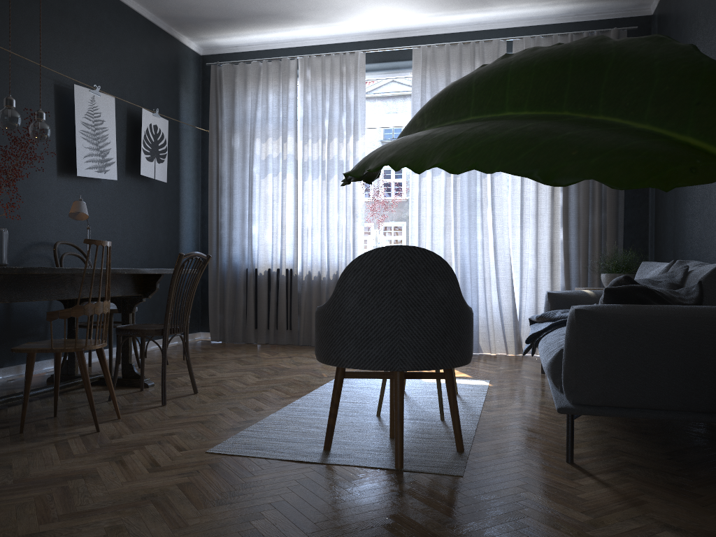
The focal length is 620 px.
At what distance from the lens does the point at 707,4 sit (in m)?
3.73

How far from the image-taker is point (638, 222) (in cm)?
537

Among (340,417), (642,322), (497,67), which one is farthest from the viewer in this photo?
(340,417)

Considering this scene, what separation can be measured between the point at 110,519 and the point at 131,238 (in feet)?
12.8

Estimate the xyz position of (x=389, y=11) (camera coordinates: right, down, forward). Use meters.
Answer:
(0.28, -2.34, 5.43)

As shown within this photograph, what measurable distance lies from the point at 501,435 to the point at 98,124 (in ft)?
12.4

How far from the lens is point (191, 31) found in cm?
593

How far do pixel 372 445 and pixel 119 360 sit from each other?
162cm

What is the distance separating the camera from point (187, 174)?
6.18m

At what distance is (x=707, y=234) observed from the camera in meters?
3.68

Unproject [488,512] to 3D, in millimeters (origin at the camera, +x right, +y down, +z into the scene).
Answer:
(389, 697, 1849)

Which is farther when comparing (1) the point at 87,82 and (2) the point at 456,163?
(1) the point at 87,82

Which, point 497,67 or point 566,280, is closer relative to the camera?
point 497,67

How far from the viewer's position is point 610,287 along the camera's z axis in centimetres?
241

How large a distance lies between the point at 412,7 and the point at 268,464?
4371mm

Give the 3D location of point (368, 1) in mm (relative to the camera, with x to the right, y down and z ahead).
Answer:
(91, -2337, 5223)

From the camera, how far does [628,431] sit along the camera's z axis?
2.81m

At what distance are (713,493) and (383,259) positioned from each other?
1328 mm

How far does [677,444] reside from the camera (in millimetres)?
2606

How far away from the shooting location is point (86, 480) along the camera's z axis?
2103 mm

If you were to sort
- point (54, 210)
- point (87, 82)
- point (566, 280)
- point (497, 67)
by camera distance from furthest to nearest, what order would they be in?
point (566, 280), point (87, 82), point (54, 210), point (497, 67)

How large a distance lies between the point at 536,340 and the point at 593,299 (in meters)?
0.79

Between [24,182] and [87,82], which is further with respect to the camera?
[87,82]
